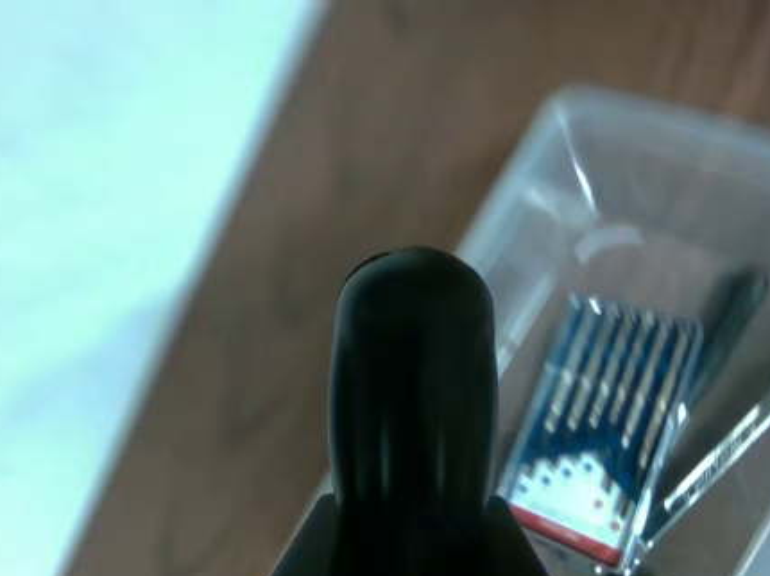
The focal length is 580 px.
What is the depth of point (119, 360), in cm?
41.9
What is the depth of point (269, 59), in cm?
44.1
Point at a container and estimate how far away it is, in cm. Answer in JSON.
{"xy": [654, 195], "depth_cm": 29.6}
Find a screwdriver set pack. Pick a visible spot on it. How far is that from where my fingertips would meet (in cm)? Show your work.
Where the fingertips would meet: at (414, 528), depth ≈ 9.5 cm
Screwdriver set pack: at (606, 417), depth ≈ 30.8 cm
Forward = object depth − fingertip depth = 30.8 − 9.5 = 21.3 cm
Right of the fingertips ≈ 9.9 cm
Down from the fingertips ≈ 1.7 cm
Straight-line distance = √(forward² + right² + down²) = √(21.3² + 9.9² + 1.7²) = 23.5 cm
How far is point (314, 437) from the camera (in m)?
0.392
